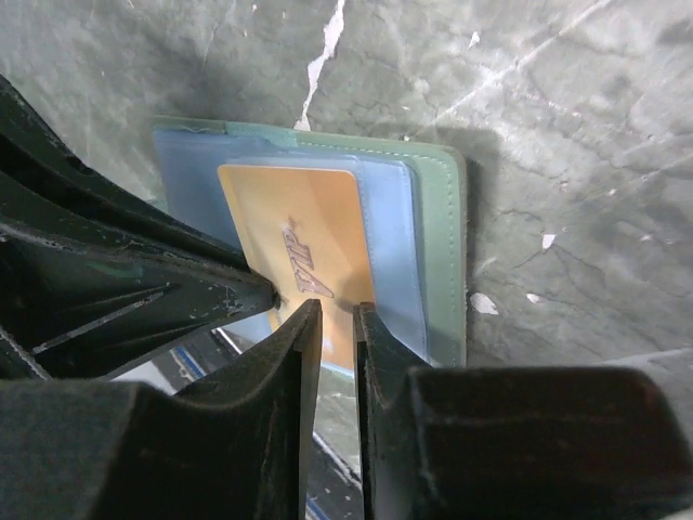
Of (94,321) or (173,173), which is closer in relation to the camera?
(94,321)

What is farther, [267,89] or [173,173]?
[173,173]

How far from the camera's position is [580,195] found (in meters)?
0.099

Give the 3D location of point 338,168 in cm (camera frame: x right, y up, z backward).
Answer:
(-0.5, 2.6, -12.6)

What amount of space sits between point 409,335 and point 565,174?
6.9 cm

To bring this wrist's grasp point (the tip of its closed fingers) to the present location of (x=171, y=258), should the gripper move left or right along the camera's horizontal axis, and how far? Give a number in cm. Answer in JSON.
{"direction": "left", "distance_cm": 5.9}

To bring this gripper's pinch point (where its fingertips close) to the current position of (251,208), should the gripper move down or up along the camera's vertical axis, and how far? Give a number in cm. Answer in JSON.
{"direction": "up", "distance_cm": 3.4}

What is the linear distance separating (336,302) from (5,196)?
103mm

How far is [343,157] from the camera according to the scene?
0.414 ft

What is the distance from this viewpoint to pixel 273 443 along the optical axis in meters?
0.062

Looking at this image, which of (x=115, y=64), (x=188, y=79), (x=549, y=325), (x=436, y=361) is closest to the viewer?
(x=549, y=325)

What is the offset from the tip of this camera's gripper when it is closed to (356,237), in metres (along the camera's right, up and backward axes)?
(0.004, 0.023, 0.015)

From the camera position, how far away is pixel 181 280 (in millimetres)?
151

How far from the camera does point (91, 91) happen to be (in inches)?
8.96

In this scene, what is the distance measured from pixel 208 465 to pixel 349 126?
109 millimetres

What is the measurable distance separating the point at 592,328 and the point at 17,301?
0.170 m

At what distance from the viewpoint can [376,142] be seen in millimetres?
126

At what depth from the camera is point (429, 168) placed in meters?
0.112

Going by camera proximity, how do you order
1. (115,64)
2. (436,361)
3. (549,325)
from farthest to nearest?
(115,64)
(436,361)
(549,325)

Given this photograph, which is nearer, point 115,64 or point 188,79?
point 188,79

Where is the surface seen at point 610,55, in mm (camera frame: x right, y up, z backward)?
(52, 41, -86)

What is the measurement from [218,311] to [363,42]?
10.7 centimetres

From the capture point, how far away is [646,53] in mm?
82

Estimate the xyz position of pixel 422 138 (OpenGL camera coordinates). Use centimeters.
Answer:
(1.9, 3.3, -11.9)

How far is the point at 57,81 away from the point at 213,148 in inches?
6.27

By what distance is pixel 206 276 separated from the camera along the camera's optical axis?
0.500ft

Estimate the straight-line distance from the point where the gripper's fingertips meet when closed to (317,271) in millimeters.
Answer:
16
